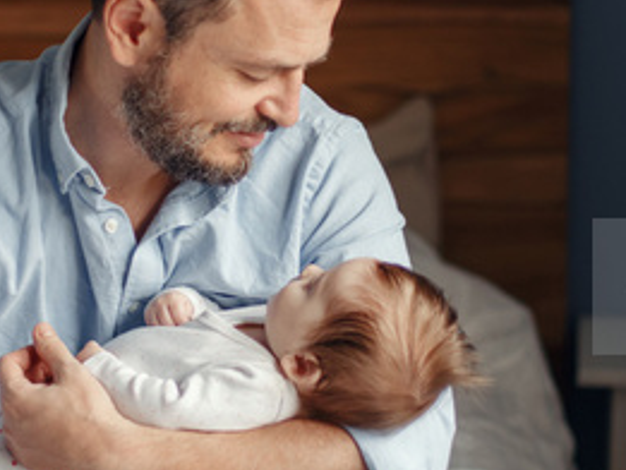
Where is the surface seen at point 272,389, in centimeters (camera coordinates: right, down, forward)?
(-4, 13, 136)

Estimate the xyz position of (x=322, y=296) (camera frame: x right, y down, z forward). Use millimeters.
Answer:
(8, 53, 1364)

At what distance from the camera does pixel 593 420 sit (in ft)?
9.70

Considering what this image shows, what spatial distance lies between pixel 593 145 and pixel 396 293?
5.09ft

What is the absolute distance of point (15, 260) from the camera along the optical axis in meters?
1.43

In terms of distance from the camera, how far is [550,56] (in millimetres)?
2728

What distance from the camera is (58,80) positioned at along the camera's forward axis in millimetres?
1447

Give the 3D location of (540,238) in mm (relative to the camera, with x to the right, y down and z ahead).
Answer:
(405, 6, 2823)

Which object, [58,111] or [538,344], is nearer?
[58,111]

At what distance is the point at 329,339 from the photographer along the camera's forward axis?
4.40 feet

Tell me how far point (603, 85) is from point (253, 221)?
1428mm

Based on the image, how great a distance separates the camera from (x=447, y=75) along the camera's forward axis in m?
2.76

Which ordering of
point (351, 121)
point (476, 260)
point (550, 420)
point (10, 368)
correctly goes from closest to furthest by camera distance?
point (10, 368) < point (351, 121) < point (550, 420) < point (476, 260)

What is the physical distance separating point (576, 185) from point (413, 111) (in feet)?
1.15

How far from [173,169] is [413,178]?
1.32 metres

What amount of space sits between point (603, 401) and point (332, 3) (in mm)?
1747

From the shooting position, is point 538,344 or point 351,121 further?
point 538,344

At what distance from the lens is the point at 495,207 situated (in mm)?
2823

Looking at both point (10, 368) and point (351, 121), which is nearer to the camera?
point (10, 368)

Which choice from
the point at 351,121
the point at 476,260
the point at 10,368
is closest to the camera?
the point at 10,368

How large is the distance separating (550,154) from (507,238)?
17 cm

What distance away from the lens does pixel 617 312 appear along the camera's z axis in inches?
114

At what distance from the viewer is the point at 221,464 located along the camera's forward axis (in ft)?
4.35
